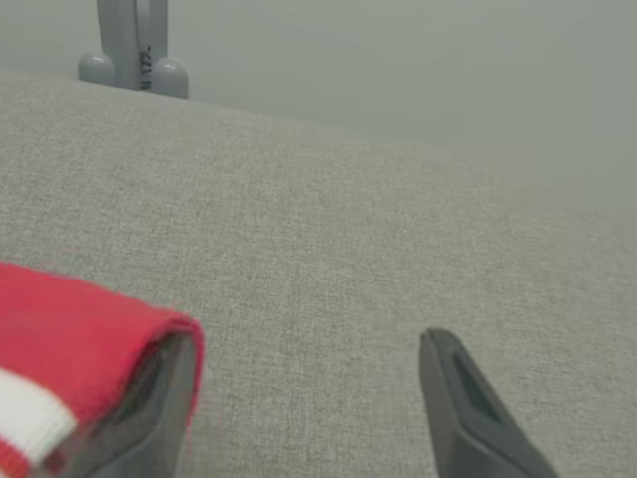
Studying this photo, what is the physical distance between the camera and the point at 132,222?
23.5cm

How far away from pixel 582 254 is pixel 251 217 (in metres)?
0.17

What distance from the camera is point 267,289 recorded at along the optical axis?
8.78 inches

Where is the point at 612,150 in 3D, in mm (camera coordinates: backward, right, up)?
(-663, 331, 99)

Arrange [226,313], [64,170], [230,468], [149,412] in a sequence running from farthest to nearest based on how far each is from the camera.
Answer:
1. [64,170]
2. [226,313]
3. [230,468]
4. [149,412]

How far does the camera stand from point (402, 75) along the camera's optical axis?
2.027 ft

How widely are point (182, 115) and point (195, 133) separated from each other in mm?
18

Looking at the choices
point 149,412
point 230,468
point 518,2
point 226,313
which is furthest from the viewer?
point 518,2

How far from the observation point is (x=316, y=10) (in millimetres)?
577

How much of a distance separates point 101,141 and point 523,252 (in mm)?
216

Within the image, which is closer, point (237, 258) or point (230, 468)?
point (230, 468)

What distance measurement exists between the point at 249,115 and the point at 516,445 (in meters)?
0.28

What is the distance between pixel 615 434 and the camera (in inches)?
8.32

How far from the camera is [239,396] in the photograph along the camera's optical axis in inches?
7.22

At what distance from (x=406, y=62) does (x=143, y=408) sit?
575 mm

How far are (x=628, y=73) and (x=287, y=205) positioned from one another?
49.2 cm

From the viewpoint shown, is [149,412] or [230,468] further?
[230,468]

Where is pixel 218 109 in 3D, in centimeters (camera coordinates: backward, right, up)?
(-33.2, -5.9, 7.4)

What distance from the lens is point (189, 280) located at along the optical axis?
217 mm

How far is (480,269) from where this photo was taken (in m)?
0.27

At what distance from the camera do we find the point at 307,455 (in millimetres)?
175

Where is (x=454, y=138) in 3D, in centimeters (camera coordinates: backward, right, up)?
(-66.2, 15.2, 11.3)

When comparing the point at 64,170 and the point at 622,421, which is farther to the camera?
the point at 64,170
